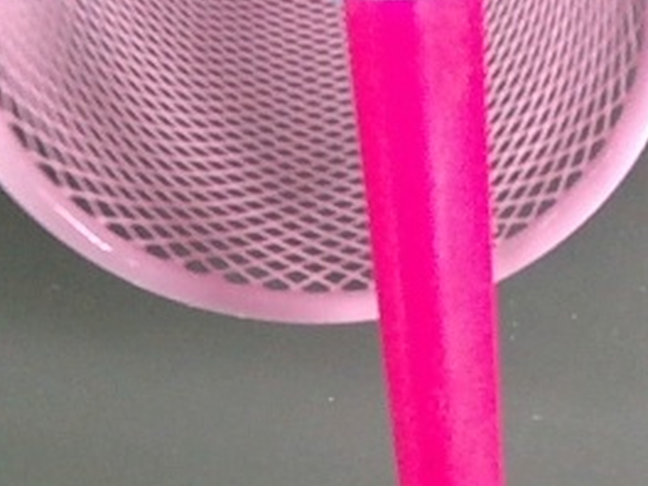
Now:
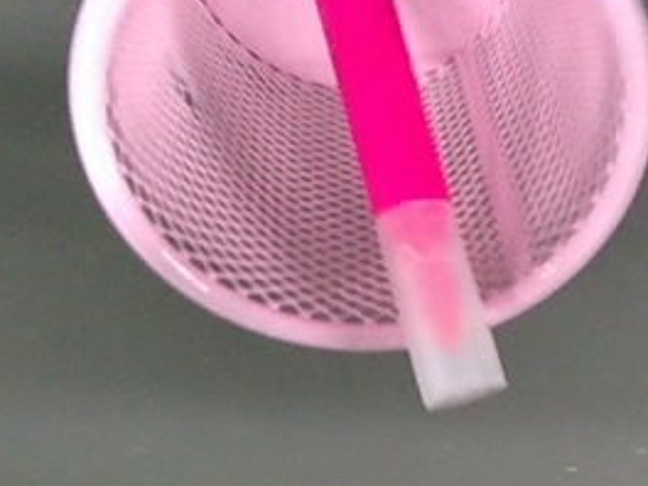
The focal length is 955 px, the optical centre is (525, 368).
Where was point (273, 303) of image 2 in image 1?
[178, 257]
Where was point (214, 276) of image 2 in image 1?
[104, 220]
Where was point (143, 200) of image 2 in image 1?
[13, 116]
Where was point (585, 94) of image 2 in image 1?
[577, 42]
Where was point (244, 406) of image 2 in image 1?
[99, 343]
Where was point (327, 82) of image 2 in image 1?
out of view
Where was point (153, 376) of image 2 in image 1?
out of view
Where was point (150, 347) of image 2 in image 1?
out of view
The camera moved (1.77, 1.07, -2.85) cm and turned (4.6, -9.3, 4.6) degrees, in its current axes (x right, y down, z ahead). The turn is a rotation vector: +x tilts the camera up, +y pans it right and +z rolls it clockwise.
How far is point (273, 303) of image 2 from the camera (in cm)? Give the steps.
In image 1: (178, 257)
Lens distortion: small
Without the rotation = (178, 257) rotated by (-4.6, 9.3, -4.6) degrees = (342, 358)
Disparity in x = 342 - 273 = 69 px
Pixels from centre = 342 - 525 = -183 px
Depth = (focal length * move right - pixels from centre * move ahead) / disparity = (955 * 1.77 - (-183) * (-2.85)) / 69 = (1690.35 - 521.55) / 69 = 1168.8 / 69 = 16.9 cm
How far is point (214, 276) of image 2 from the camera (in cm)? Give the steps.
In image 1: (104, 220)
Lens distortion: small
Without the rotation = (104, 220) rotated by (-4.6, 9.3, -4.6) degrees = (274, 330)
Disparity in x = 274 - 214 = 60 px
Pixels from centre = 274 - 525 = -251 px
Depth = (focal length * move right - pixels from centre * move ahead) / disparity = (955 * 1.77 - (-251) * (-2.85)) / 60 = (1690.35 - 715.35) / 60 = 975 / 60 = 16.2 cm
